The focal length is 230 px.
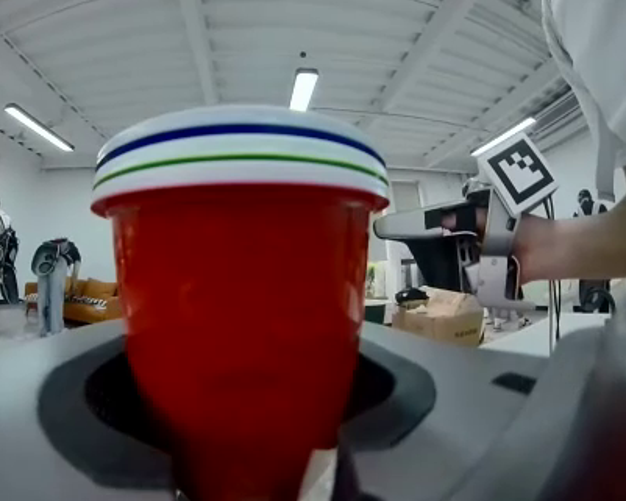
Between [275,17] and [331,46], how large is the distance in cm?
58.1

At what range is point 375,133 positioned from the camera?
3257 millimetres

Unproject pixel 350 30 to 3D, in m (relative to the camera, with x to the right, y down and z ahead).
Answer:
(0.436, -1.743, 1.477)

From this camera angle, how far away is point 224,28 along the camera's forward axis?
1.232m

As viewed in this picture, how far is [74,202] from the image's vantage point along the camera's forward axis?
2.594m

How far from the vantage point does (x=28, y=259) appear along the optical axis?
221.9 centimetres

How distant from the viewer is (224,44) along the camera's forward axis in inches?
54.60

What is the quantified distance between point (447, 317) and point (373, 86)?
268.6 centimetres

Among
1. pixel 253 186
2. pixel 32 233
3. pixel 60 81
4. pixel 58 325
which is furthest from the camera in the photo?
pixel 32 233

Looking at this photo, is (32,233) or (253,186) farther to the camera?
(32,233)

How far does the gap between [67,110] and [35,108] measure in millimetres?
453

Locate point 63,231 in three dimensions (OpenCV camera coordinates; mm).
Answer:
(-4072, -104, 2527)

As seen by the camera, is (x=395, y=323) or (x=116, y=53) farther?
(x=395, y=323)

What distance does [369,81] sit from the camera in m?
2.170

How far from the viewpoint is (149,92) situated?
5.563ft

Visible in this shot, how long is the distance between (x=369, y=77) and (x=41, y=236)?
18.096ft

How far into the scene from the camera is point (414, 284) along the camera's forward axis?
4.999 metres

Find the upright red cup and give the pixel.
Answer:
[241, 308]
